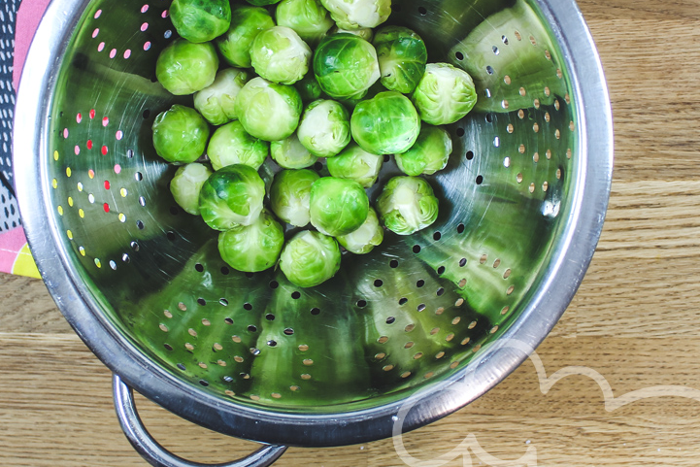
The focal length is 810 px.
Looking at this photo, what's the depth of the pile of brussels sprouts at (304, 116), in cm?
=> approximately 40cm
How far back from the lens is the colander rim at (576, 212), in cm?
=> approximately 32cm
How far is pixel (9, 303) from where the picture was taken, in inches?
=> approximately 18in
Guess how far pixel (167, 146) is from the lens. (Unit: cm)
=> approximately 40cm
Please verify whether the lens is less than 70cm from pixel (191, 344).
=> yep
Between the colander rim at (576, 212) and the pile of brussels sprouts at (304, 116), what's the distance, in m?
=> approximately 0.14m
